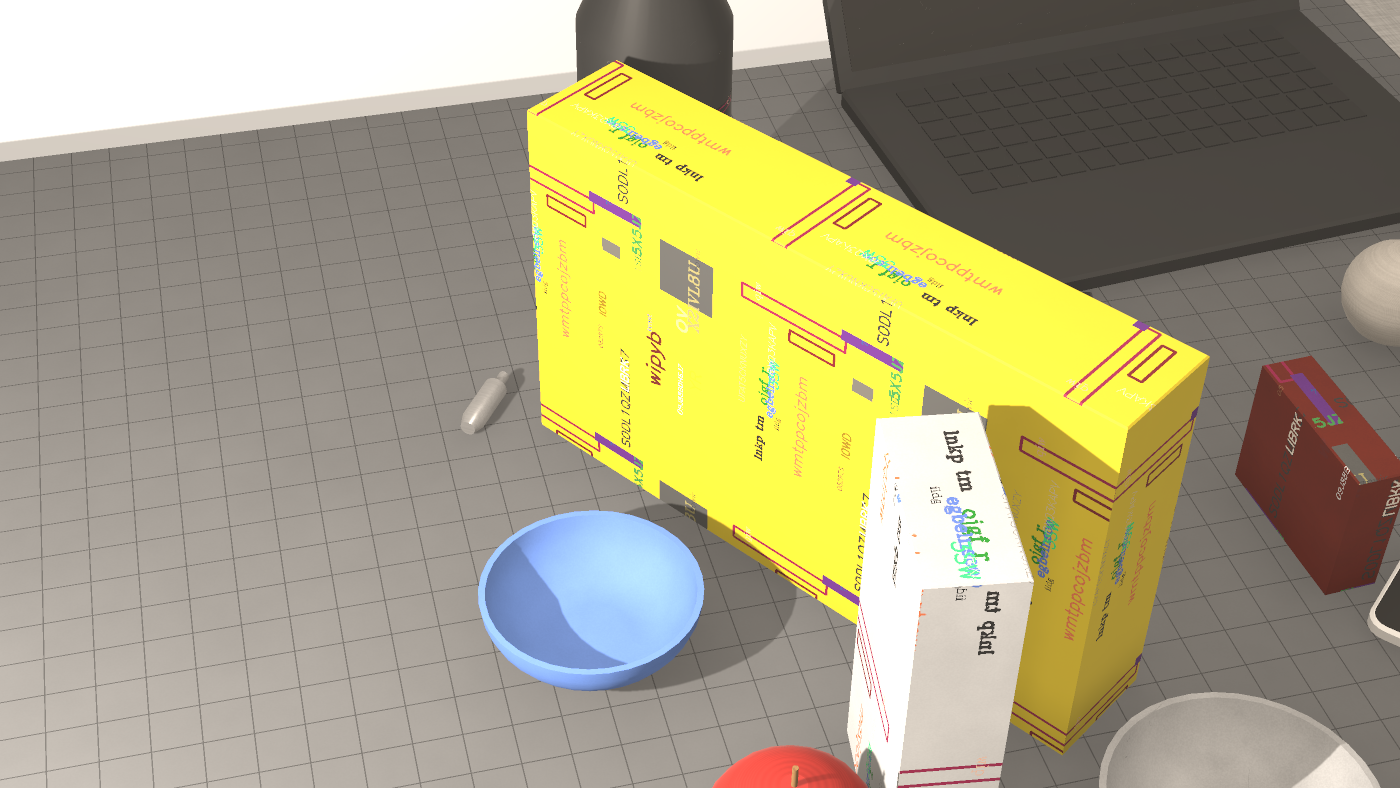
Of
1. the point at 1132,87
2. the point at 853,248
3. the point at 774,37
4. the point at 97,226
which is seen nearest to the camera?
the point at 853,248

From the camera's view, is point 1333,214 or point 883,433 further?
point 1333,214

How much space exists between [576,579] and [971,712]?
253 mm

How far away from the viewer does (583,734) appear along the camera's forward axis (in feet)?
2.922

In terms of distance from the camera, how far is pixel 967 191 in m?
1.183

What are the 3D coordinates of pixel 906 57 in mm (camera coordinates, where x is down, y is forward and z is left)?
(-208, 1271, -128)

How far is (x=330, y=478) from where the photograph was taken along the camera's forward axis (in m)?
1.011

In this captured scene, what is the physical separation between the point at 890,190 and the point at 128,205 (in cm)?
44.0

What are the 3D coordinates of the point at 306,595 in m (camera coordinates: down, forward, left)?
(0.093, 0.951, 0.182)

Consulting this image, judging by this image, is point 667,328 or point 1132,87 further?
point 1132,87

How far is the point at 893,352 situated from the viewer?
2.724 feet

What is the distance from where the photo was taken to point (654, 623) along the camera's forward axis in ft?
3.064

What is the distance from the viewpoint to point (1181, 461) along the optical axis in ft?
2.713

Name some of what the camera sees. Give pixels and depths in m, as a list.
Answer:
- laptop (1119, 127): 1.235 m

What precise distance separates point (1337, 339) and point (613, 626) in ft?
1.441

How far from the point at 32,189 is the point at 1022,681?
65.7cm

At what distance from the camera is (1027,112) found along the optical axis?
1.244m

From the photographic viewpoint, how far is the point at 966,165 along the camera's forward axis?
1.201 meters
